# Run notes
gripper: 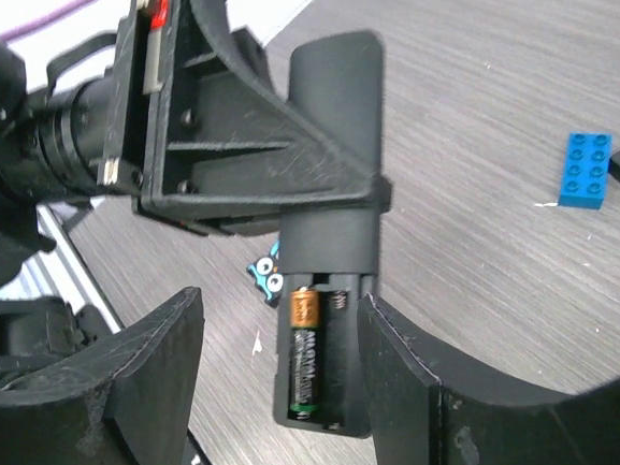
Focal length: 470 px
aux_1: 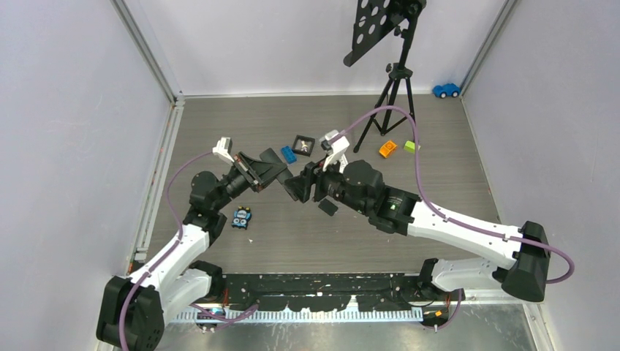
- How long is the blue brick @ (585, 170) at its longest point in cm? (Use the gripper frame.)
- ~7 cm
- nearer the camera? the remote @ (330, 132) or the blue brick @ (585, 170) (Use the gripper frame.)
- The remote
